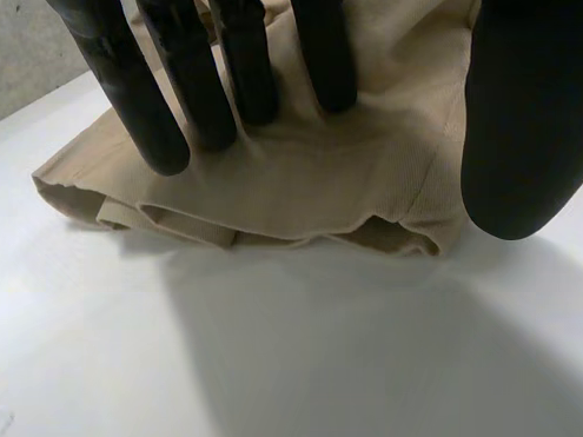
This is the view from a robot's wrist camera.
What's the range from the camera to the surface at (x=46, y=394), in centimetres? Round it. 15 centimetres
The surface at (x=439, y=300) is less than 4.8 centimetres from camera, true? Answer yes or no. No
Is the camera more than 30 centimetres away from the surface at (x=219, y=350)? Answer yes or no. No
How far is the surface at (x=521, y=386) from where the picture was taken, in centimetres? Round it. 9 centimetres
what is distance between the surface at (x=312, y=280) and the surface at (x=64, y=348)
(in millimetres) 91 millimetres
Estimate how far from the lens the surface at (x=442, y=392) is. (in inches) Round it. 4 inches
